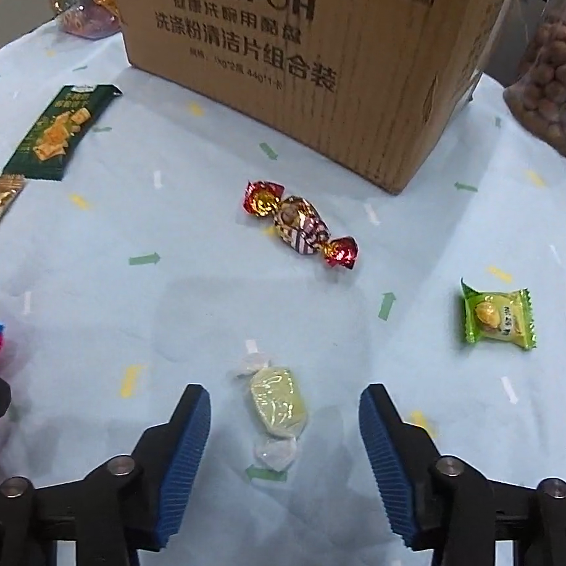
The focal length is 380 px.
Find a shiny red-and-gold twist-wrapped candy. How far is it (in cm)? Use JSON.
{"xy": [297, 223], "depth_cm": 16.4}
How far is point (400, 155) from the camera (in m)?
0.17
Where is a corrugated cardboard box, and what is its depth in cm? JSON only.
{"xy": [332, 8], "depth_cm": 12.5}
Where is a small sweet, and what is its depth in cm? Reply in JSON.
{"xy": [493, 315], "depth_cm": 15.4}
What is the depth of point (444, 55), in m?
0.12
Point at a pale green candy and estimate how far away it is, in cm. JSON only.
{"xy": [280, 407], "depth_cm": 13.7}
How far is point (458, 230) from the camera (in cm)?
18.9
